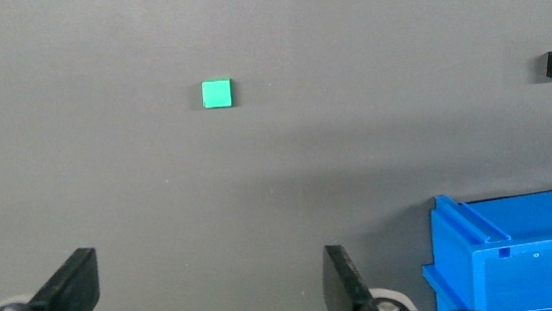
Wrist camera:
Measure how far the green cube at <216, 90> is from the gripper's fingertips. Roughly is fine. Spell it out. Forty centimetres.
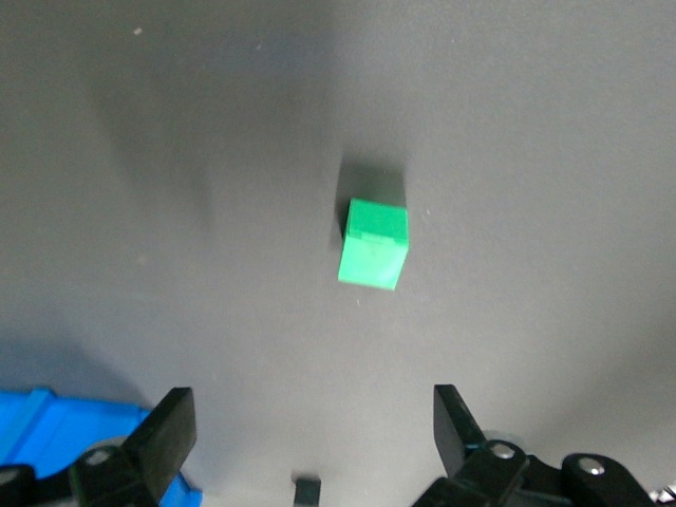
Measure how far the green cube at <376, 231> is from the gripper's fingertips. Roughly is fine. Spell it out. Ten centimetres.
